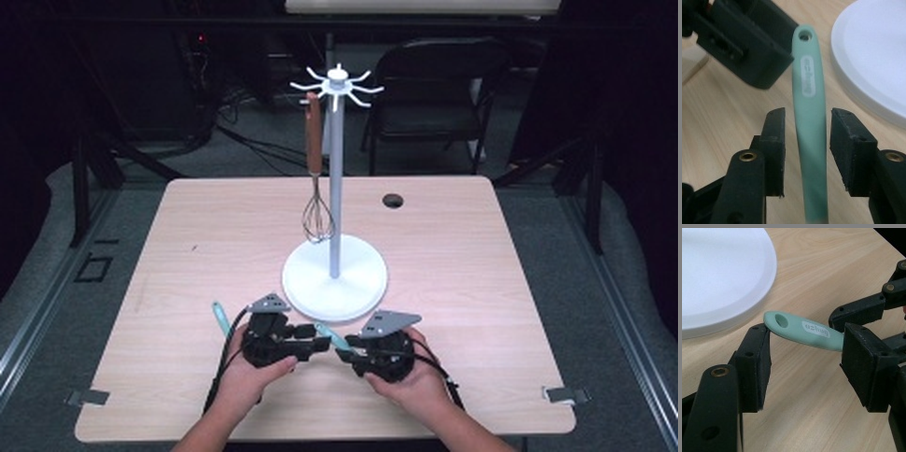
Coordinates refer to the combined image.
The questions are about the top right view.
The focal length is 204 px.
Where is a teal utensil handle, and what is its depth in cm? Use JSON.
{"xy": [808, 116], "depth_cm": 8.8}
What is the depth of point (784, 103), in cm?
18.0
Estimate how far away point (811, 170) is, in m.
0.086
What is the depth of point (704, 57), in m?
0.213
